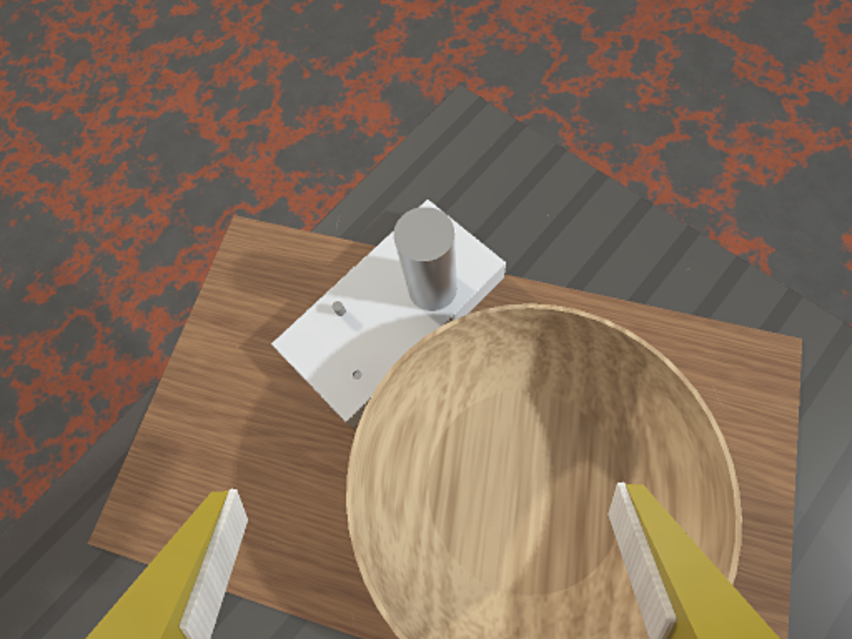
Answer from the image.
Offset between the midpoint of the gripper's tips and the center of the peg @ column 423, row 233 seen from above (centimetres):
11.8
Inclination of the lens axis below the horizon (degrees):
70
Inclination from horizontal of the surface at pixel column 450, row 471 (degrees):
0
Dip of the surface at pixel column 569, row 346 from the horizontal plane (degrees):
61
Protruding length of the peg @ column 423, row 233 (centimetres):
6.5
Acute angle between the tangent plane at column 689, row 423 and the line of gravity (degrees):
13
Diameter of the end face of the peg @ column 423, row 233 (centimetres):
2.9
